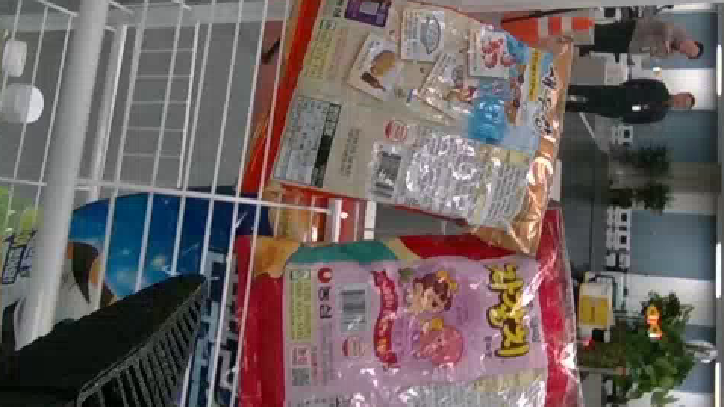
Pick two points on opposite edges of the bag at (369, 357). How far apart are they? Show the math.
Actual span ≈ 22.7 cm
Endpoints: (243, 368), (573, 341)
Span in pixels = √((573 - 243)² + (368 - 341)²) = 331 px
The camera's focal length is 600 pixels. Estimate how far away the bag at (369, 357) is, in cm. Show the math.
Distance = focal length · actual span / span in pixels = 600 · 22.7 / 331 = 41.1 cm
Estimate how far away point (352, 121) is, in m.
0.407
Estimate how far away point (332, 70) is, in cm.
40.8
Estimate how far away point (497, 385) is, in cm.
39.4
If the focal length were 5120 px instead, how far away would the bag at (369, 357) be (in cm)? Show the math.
Distance = focal length · actual span / span in pixels = 5120 · 22.7 / 331 = 351.1 cm
